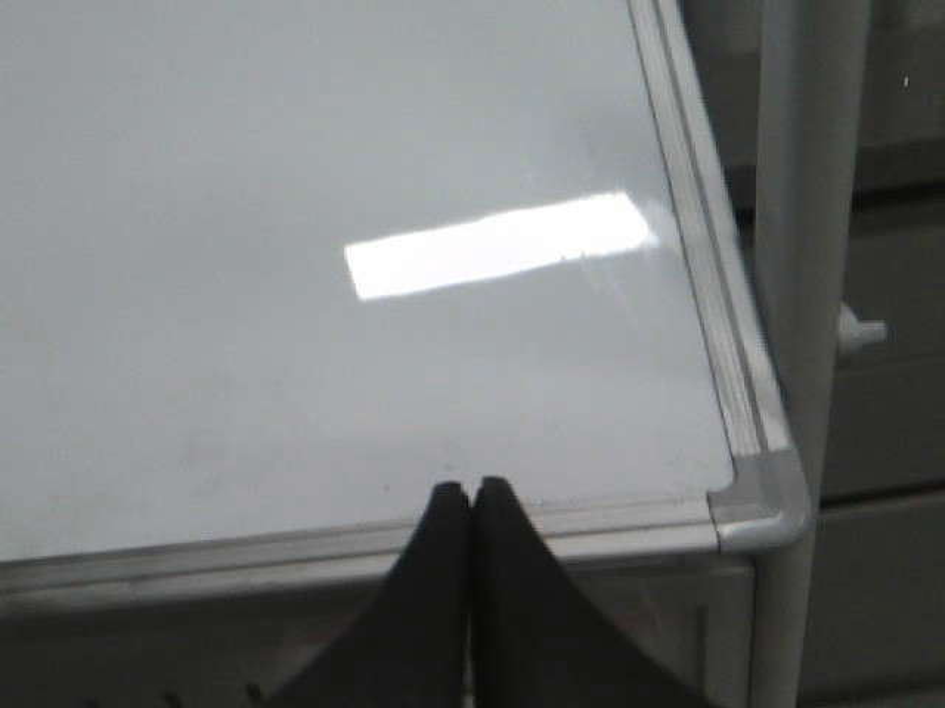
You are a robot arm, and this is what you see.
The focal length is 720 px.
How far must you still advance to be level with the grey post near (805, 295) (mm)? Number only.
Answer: 124
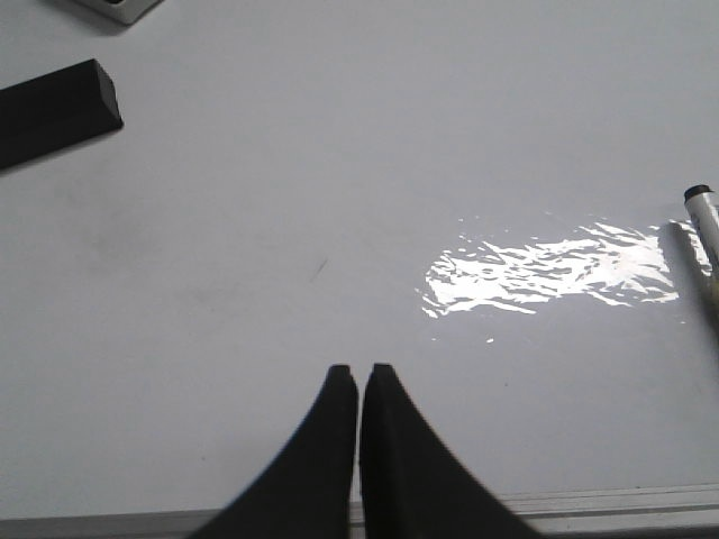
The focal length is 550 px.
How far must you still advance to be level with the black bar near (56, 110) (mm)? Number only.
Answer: 310
